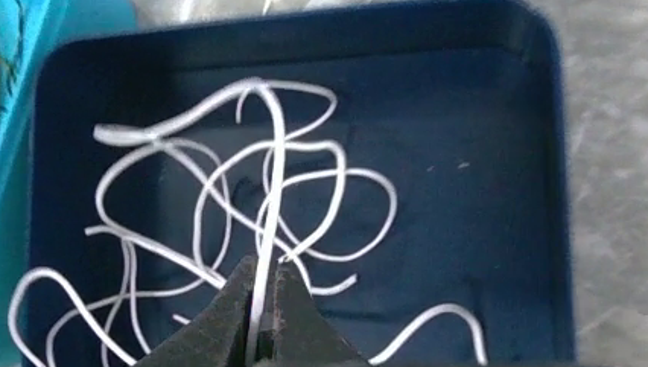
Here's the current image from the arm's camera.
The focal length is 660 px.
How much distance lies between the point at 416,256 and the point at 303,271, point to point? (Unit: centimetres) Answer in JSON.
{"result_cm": 4.5}
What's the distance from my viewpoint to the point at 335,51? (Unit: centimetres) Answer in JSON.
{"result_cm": 26.1}
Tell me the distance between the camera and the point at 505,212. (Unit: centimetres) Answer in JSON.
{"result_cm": 25.3}
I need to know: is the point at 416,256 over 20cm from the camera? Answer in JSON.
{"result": true}
